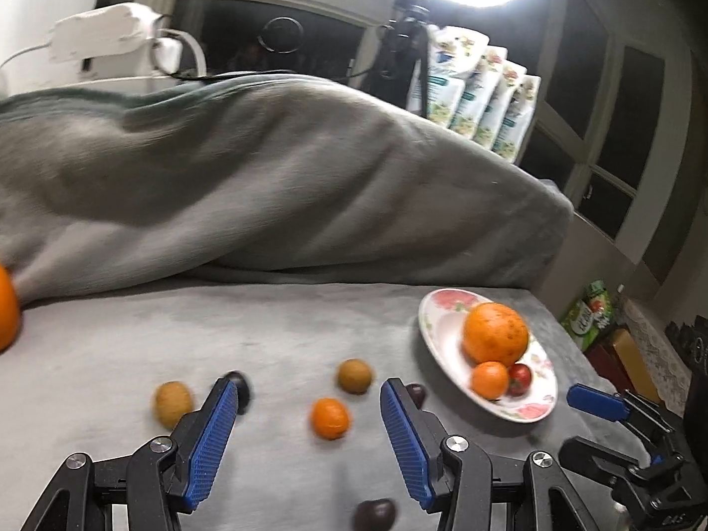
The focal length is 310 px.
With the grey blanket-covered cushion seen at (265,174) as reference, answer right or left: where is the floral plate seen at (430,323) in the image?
right
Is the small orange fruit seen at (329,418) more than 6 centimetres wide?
no
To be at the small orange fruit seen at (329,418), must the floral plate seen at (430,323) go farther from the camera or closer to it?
closer
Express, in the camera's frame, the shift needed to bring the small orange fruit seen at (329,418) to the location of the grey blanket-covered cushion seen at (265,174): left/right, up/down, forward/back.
4.9 centimetres to the left, then 18.3 centimetres up, then 5.4 centimetres forward
